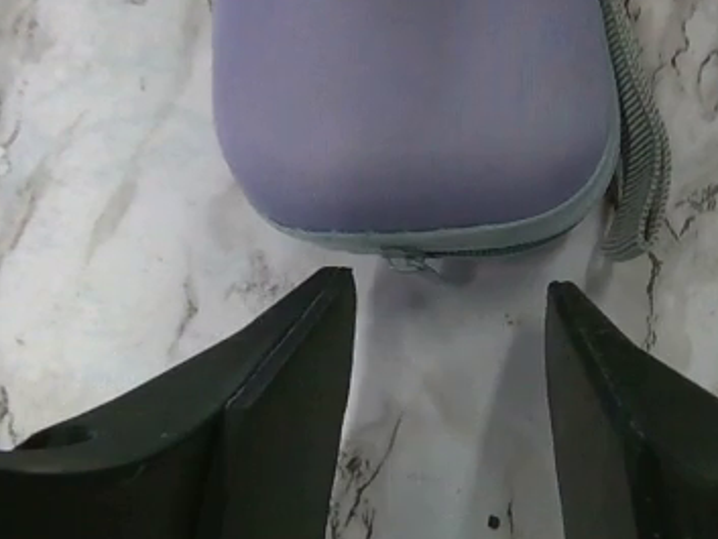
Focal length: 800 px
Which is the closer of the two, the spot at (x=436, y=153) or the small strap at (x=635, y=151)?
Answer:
the spot at (x=436, y=153)
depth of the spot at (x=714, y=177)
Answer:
15.7 centimetres
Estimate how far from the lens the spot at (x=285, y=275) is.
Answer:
17.7 centimetres
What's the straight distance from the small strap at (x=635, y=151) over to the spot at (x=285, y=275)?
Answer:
7.9 centimetres
